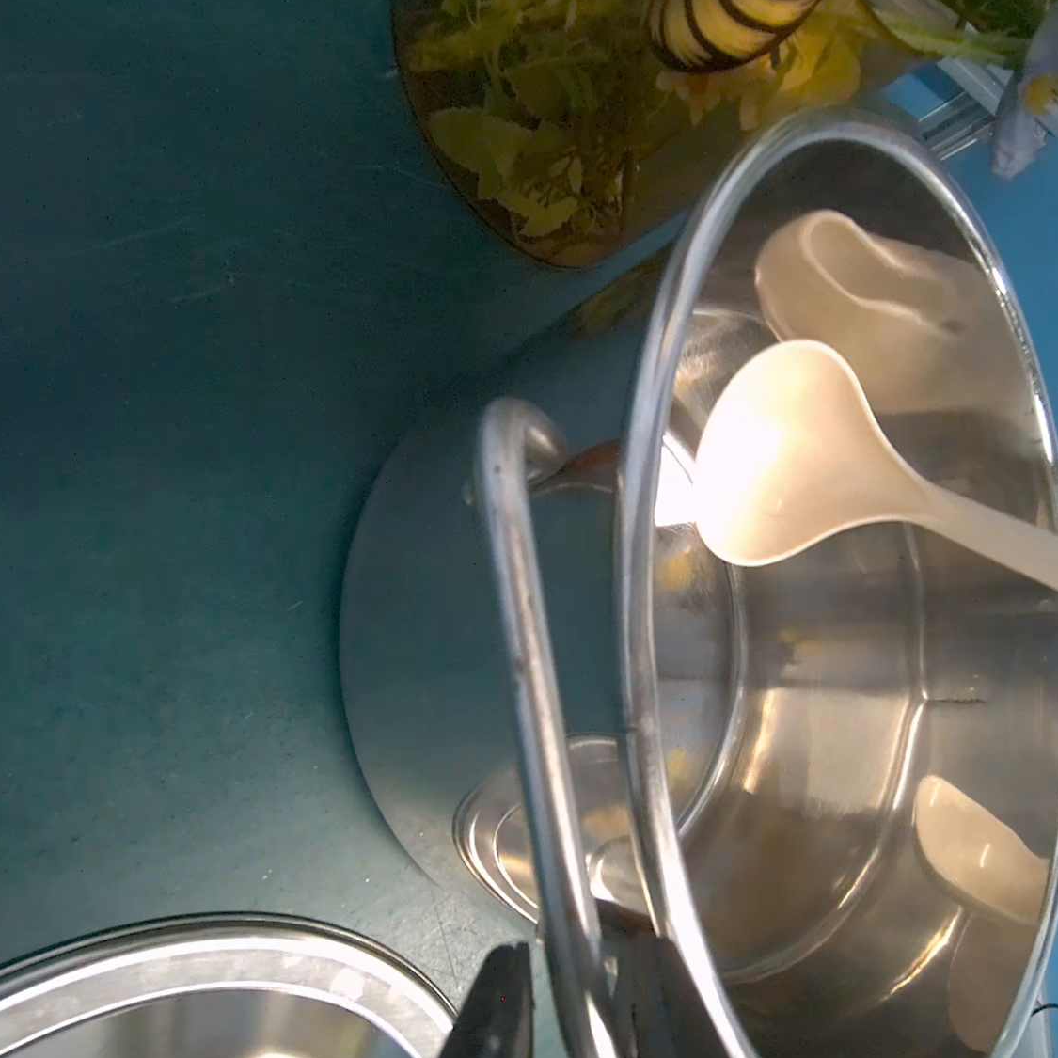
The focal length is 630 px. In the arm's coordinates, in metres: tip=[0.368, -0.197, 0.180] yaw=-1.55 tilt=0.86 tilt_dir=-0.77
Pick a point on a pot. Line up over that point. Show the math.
Pot: at (737, 714)
Where the gripper would land: (285, 749)
Offset right in the image ≈ 0.232 m
Offset up in the image ≈ -0.006 m, ignoring height (the point only appears above the landing spot because of the viewpoint)
Image right, in the arm's axes = (cos(yaw), sin(yaw)) = (cos(-1.55), sin(-1.55)) = (0.021, -1.000)
Image up, in the arm's axes = (-sin(yaw), cos(yaw)) = (1.000, 0.021)
Move = offset right · image right + offset up · image up = 0.232 · (0.021, -1.000) + (-0.006) · (1.000, 0.021) = (-0.001, -0.232) m
Target = tip + move = (0.368, -0.197) + (-0.001, -0.232) = (0.367, -0.429) m
Distance to move = √((-0.001)² + (-0.232)²) = 0.232 m
Lined up already (within 0.02 m)? 0.232 ≥ 0.02, so no
